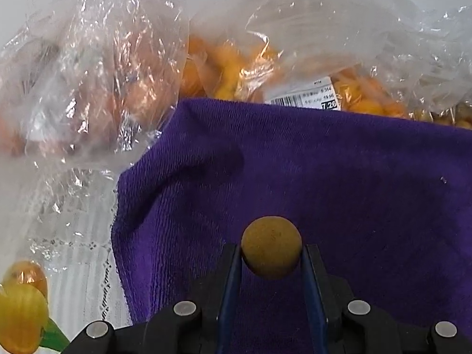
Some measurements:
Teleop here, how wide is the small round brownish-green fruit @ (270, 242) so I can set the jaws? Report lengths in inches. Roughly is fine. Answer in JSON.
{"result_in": 1}
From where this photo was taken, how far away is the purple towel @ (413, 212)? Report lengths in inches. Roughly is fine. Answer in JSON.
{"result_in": 8}
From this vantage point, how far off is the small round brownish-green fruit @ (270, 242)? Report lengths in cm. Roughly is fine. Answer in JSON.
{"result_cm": 11}
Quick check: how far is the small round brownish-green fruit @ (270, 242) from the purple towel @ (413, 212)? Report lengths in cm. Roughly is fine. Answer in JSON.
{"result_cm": 14}
